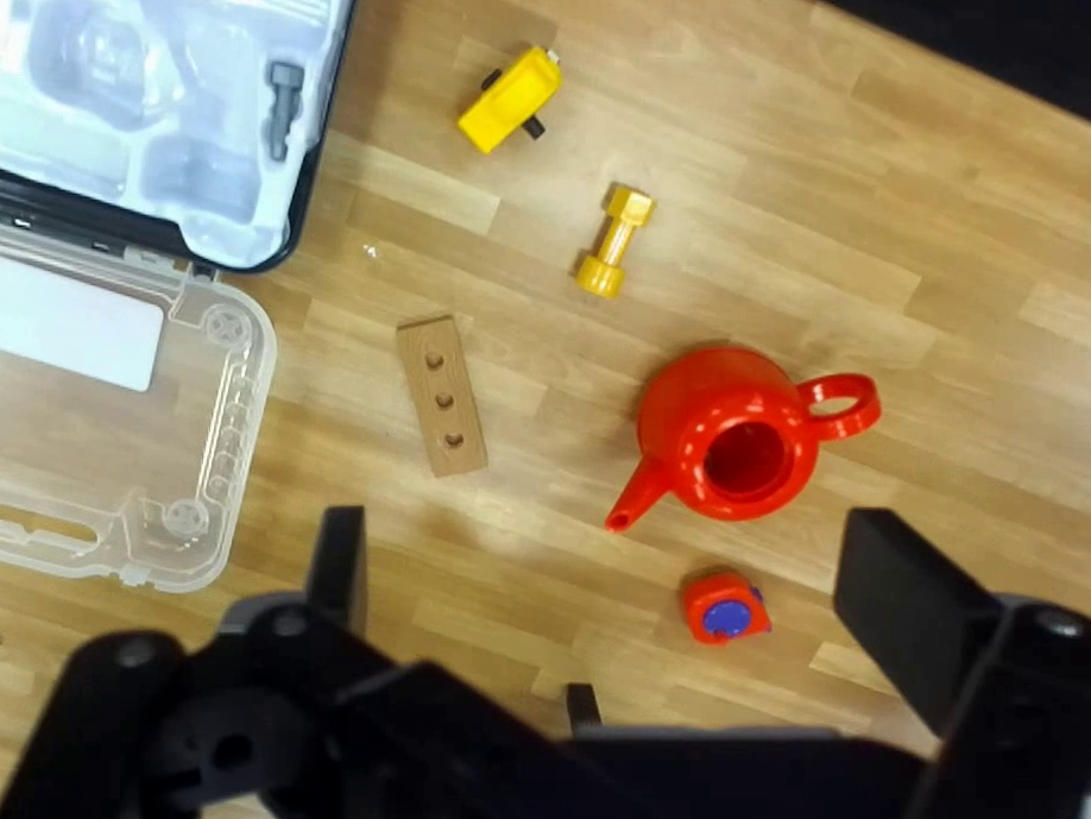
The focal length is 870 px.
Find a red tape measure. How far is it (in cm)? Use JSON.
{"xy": [720, 609], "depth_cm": 63.2}
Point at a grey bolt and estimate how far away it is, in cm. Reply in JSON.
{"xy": [283, 109], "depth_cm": 50.8}
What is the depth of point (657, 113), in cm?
54.7
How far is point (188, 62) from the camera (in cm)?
50.3
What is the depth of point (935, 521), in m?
0.647
